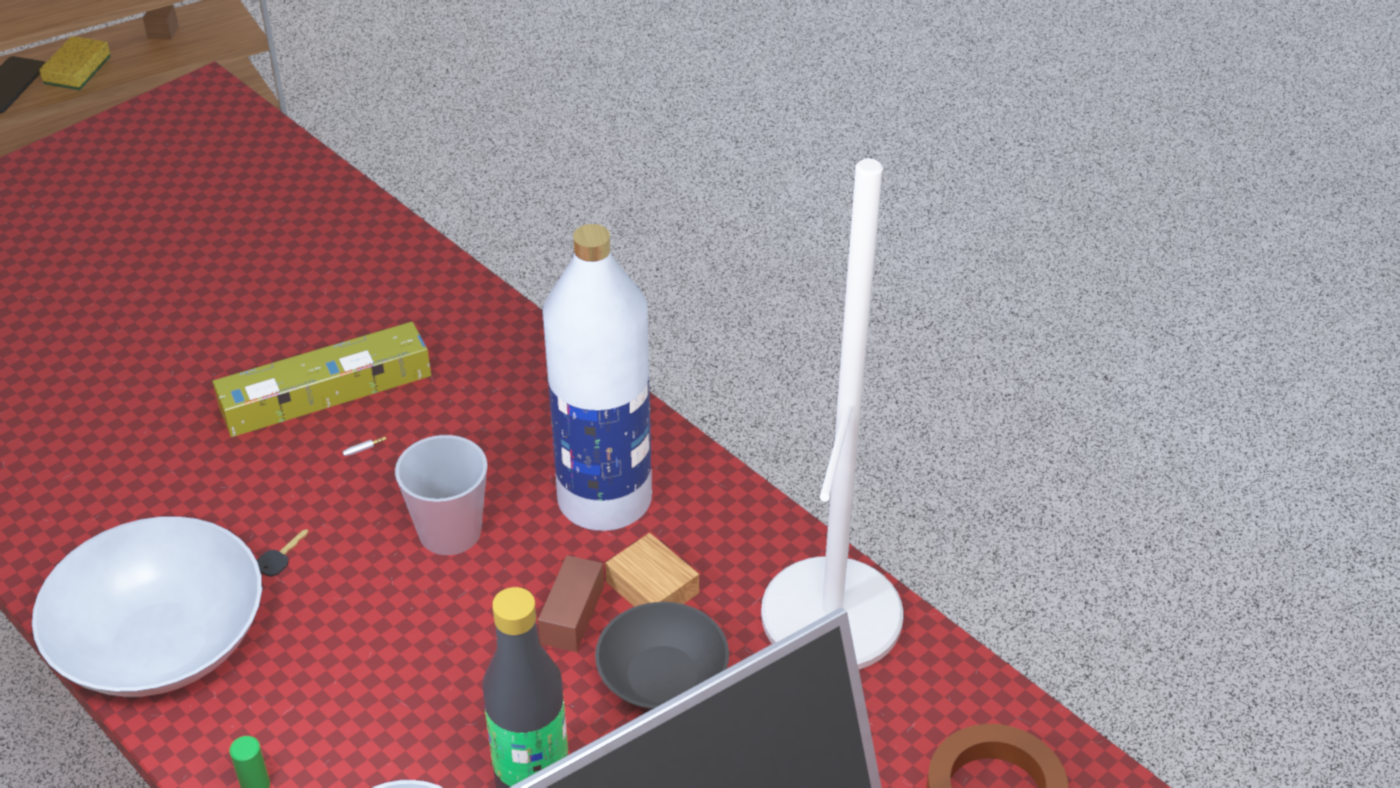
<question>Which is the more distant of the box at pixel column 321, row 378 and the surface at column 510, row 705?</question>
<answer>The box at pixel column 321, row 378</answer>
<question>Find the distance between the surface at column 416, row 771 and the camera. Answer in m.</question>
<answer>About 1.48 m</answer>
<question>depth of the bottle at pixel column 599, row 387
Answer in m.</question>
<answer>About 1.54 m</answer>
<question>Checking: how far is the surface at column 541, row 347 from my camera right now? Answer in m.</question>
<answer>About 1.84 m</answer>
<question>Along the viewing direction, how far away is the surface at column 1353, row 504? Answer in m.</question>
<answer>About 2.62 m</answer>
